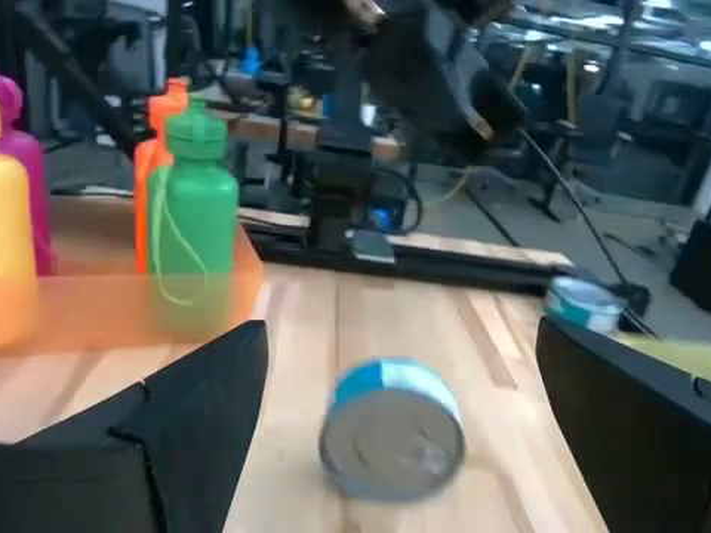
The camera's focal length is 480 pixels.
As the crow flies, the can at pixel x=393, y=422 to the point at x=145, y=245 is 25 centimeters.
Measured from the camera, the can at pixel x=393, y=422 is 25 centimeters away.
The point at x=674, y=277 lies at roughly 319 centimeters from the camera.
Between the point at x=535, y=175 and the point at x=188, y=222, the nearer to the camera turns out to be the point at x=188, y=222.
